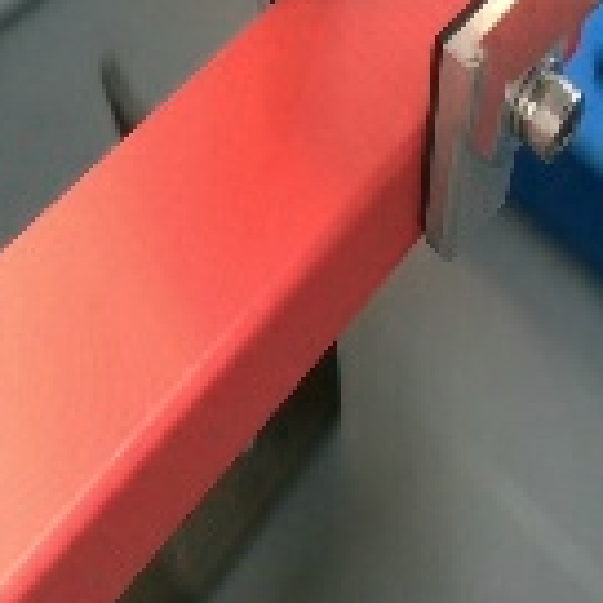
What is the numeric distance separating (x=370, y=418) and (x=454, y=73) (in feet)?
0.59

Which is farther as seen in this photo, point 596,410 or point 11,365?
point 596,410

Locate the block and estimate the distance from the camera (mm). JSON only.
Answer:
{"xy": [175, 339], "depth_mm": 116}

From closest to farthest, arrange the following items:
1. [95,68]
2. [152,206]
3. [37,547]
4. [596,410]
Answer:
[37,547], [152,206], [596,410], [95,68]

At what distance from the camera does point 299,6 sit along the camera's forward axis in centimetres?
14.4

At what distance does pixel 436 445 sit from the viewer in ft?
0.90

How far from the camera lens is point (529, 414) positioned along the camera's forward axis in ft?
0.90

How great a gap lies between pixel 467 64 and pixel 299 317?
1.77 inches

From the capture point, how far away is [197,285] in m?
0.12

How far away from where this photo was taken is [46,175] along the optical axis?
352mm

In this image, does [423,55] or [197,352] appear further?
[423,55]

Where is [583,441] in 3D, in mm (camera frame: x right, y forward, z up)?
(112, 268, -42)

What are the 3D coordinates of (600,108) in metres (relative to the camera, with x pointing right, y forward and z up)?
(0.124, 0.275, 0.060)

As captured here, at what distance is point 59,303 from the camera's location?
121mm

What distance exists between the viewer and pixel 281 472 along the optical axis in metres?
0.27

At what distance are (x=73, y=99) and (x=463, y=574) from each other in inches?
10.52

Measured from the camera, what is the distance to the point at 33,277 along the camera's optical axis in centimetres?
12.4

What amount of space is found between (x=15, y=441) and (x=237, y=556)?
161mm
